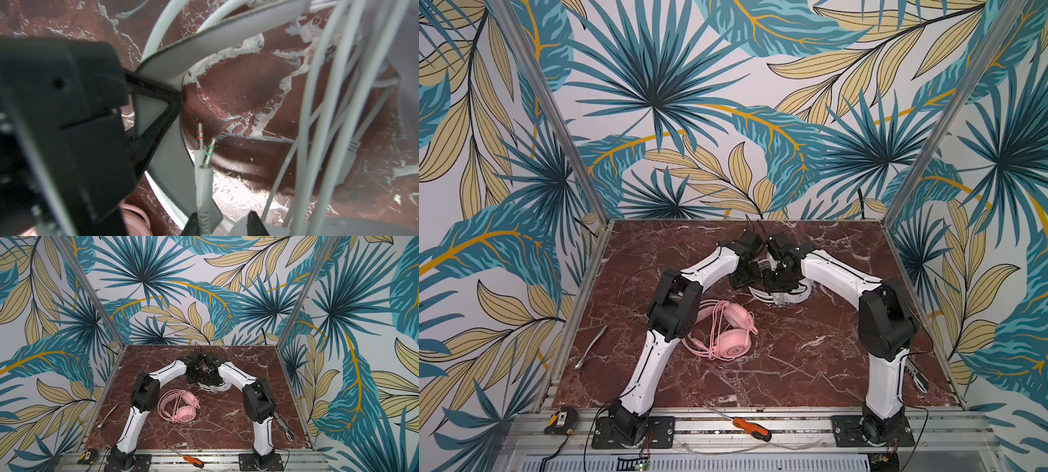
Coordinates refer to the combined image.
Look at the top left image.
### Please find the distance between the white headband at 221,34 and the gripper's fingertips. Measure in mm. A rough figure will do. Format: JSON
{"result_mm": 95}

